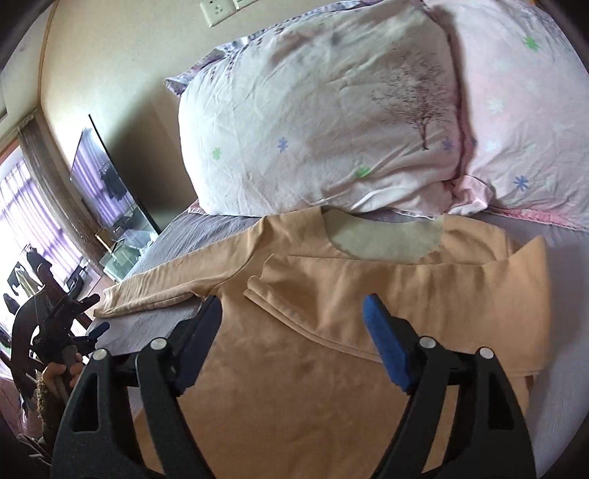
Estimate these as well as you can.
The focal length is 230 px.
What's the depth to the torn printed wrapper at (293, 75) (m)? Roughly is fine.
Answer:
I don't see a torn printed wrapper.
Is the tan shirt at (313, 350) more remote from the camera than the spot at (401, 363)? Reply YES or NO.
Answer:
YES
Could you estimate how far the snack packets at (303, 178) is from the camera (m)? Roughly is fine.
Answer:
I don't see any snack packets in this image.
